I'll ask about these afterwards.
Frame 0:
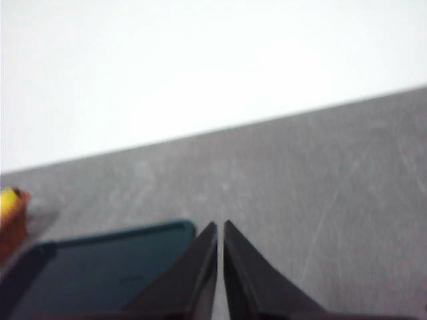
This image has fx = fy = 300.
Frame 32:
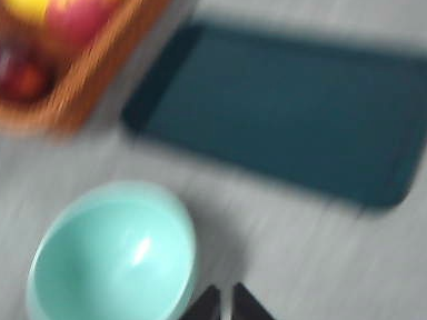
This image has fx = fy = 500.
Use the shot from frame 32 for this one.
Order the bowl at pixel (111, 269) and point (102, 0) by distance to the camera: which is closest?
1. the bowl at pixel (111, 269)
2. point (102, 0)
1.
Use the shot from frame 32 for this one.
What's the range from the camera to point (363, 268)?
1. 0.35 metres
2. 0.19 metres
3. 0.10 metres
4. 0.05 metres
1.
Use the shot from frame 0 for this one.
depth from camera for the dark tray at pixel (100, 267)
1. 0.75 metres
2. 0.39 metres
2.
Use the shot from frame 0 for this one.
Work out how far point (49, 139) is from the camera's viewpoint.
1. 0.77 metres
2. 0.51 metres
1.
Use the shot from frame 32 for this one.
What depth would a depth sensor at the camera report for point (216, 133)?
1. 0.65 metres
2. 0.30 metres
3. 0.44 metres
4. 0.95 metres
3.
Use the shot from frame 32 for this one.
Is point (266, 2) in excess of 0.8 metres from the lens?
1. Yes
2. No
2.
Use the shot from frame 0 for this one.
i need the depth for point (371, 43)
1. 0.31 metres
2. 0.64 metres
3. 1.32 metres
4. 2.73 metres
2.
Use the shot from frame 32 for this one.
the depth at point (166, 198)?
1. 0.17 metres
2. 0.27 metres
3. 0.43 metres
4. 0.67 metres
3.
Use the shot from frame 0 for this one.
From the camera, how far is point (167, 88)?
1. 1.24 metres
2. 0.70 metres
2.
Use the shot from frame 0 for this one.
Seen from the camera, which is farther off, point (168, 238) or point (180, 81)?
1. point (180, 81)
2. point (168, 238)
1.
